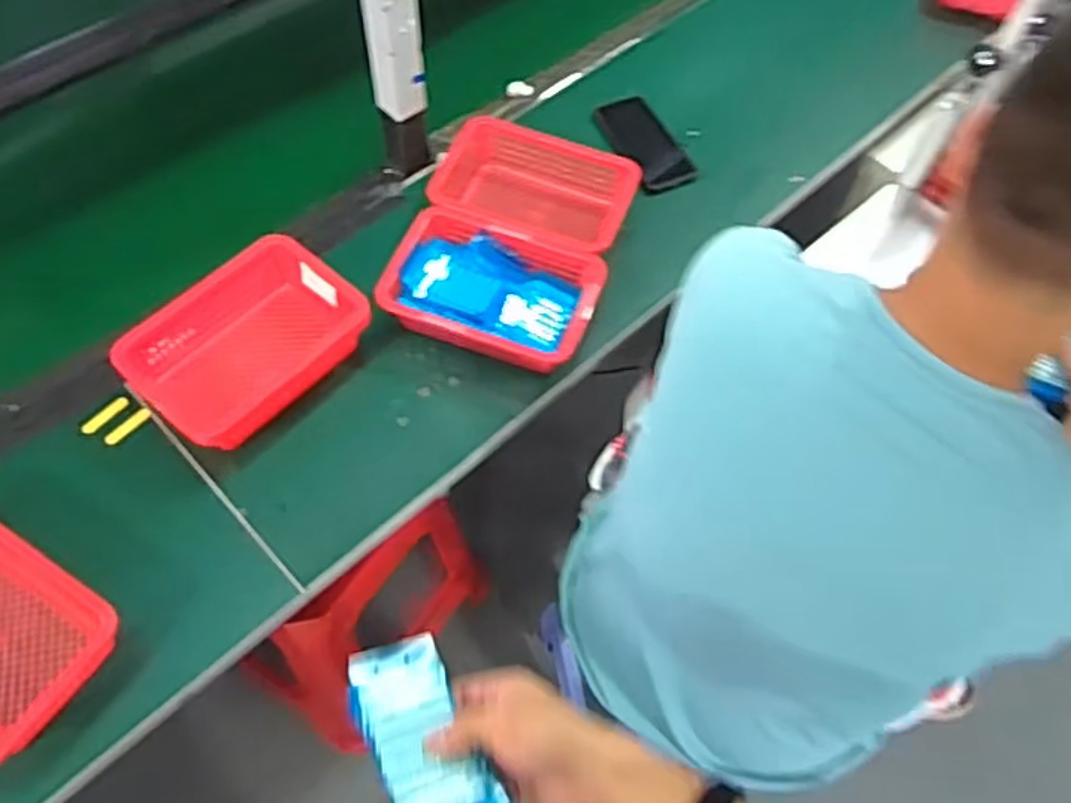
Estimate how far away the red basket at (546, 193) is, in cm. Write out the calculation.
Edges: (440, 158), (627, 215)
Actual size: about 23.8 cm
Size in the image = sqrt((627 - 440)^2 + (215 - 158)^2) = 195 px
Focal length: about 850 px
Distance = focal length * actual size / size in the image = 850 * 23.8 / 195 = 103.7 cm
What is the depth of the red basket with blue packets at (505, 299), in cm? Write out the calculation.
Edges: (390, 258), (590, 321)
Actual size: about 23.7 cm
Size in the image = sqrt((590 - 390)^2 + (321 - 258)^2) = 210 px
Distance = focal length * actual size / size in the image = 850 * 23.7 / 210 = 95.9 cm
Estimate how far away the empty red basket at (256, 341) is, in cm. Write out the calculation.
Edges: (154, 412), (332, 268)
Actual size: about 24.5 cm
Size in the image = sqrt((332 - 154)^2 + (412 - 268)^2) = 229 px
Distance = focal length * actual size / size in the image = 850 * 24.5 / 229 = 90.9 cm
